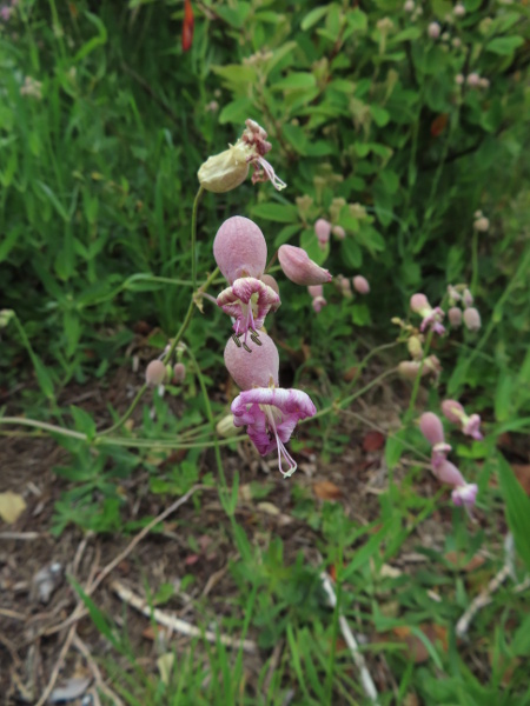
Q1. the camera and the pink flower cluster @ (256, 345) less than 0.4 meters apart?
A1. yep

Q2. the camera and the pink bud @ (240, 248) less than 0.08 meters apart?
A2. nope

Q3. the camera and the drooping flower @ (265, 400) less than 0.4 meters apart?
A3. yep

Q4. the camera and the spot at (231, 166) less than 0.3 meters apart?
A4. yep

